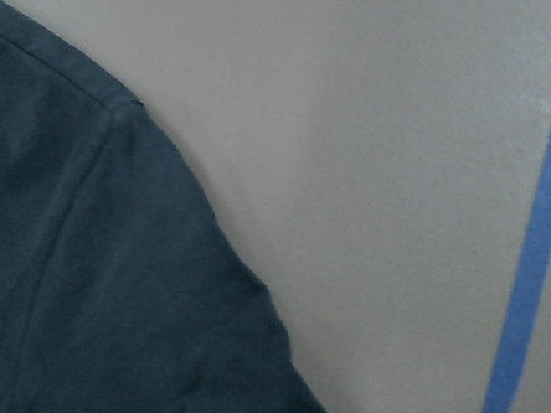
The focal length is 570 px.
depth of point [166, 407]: 22.9 cm
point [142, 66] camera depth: 27.8 cm
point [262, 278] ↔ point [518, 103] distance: 12.5 cm
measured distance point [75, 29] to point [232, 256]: 15.1 cm
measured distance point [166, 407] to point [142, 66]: 15.9 cm
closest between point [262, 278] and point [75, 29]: Point [262, 278]
